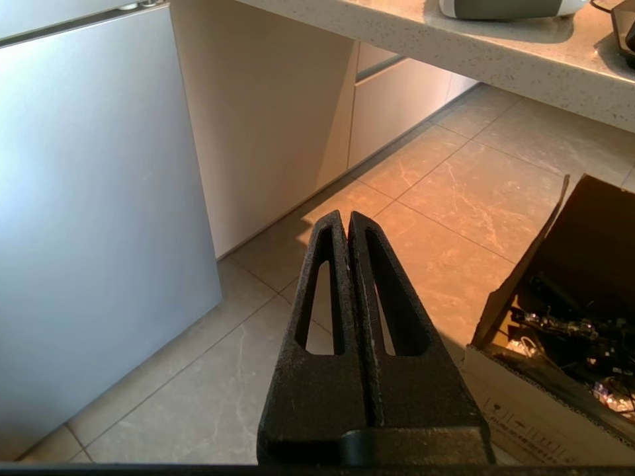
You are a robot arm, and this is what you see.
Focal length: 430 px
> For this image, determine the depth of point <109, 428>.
37.6 inches
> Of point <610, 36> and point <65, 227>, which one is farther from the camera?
point <65, 227>
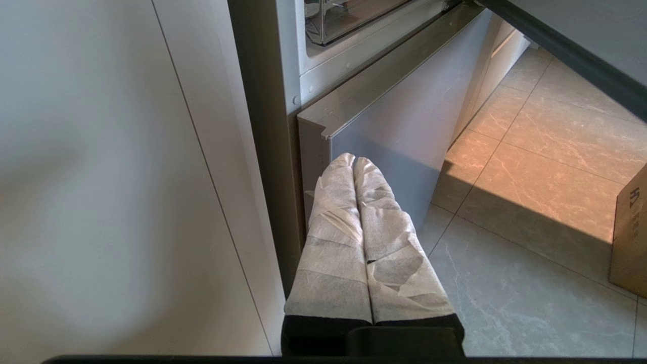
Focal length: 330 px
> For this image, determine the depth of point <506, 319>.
39.6 inches
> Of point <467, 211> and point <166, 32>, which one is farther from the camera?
point <467, 211>
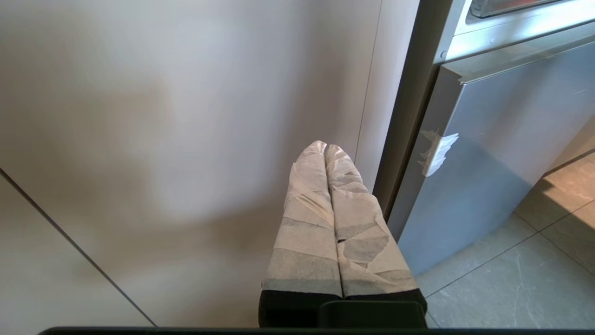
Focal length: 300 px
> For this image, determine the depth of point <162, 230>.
19.4 inches
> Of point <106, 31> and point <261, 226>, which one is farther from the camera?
point <261, 226>
